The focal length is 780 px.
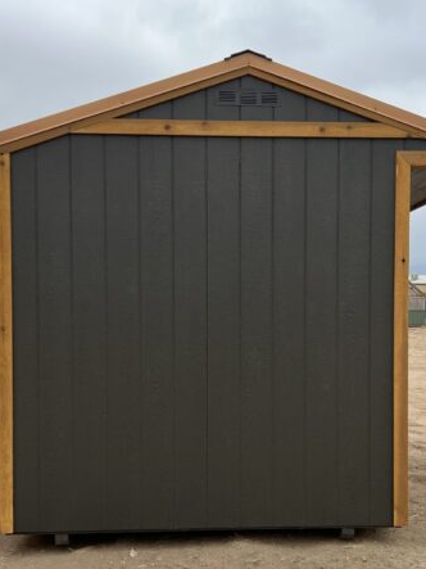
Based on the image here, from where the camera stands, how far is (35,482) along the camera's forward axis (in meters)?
4.94

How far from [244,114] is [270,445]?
212 centimetres

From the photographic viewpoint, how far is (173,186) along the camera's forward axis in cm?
502

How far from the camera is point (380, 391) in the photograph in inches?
197

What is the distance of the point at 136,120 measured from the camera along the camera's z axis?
5.02m

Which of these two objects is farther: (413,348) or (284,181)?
(413,348)

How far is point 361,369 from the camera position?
16.4 ft

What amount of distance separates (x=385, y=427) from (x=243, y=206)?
1711 millimetres

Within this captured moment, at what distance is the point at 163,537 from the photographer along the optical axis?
511 centimetres

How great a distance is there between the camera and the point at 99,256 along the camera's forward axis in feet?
16.4

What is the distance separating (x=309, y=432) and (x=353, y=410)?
320 millimetres

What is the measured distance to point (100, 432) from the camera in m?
4.96

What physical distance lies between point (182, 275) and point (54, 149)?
112 centimetres

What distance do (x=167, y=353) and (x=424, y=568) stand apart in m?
2.07

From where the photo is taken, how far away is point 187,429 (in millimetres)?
4979

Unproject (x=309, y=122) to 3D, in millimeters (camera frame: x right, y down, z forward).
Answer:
(622, -1029, 5028)

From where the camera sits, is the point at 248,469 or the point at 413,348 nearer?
the point at 248,469

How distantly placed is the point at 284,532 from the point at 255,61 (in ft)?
10.1

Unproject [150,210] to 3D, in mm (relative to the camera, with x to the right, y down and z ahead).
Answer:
(-393, -470, 5022)

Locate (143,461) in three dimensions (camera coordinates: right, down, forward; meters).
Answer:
(-0.45, 1.14, 4.96)
